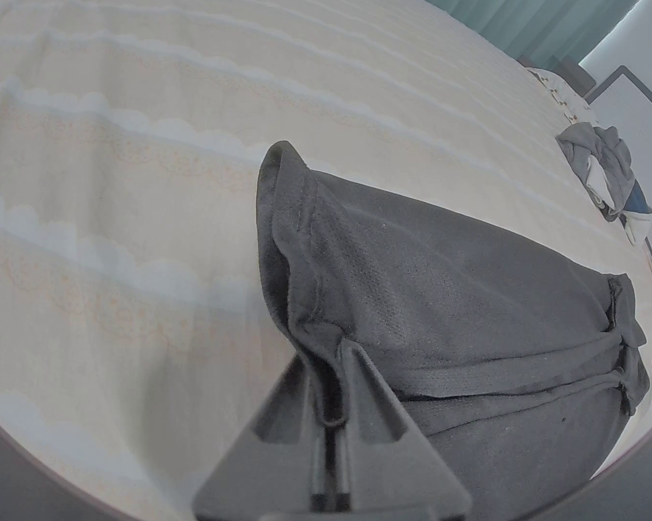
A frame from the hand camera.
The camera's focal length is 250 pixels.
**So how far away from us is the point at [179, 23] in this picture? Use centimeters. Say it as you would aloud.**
fourteen centimetres

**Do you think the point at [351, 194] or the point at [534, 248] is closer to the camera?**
the point at [351, 194]

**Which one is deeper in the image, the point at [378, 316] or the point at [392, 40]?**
the point at [392, 40]

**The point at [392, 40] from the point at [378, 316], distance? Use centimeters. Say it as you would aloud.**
thirty-six centimetres

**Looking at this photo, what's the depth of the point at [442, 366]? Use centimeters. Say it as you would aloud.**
thirteen centimetres

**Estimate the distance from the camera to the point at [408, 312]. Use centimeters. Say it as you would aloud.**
thirteen centimetres

